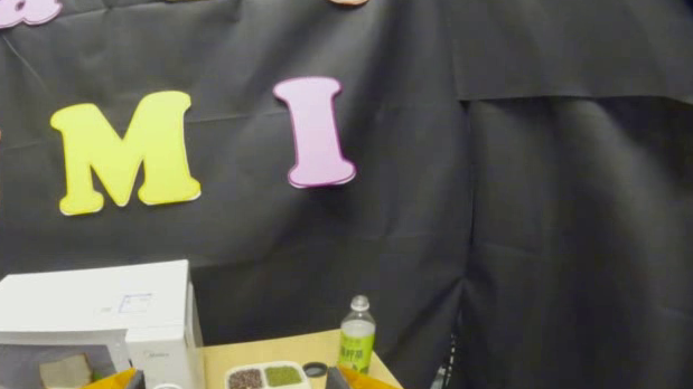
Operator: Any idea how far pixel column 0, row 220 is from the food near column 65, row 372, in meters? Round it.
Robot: 0.50 m
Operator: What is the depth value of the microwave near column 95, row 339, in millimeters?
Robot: 351 mm
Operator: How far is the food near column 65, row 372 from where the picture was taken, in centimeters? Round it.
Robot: 41 cm
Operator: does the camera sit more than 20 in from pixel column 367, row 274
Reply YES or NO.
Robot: YES
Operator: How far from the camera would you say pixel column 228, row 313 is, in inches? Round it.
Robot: 33 in
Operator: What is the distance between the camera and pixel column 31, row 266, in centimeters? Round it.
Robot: 61 cm
